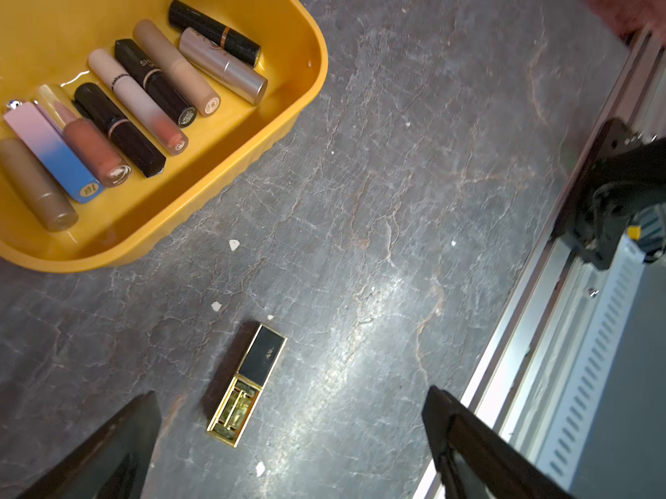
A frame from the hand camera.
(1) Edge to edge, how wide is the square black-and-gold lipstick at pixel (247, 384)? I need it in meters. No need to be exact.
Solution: 0.02 meters
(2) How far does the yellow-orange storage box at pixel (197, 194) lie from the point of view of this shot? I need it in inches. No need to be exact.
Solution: 7 inches
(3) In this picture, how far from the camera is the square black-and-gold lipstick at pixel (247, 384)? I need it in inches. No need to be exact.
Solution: 8 inches
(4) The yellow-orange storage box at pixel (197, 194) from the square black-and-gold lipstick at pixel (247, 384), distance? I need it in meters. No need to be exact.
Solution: 0.12 meters
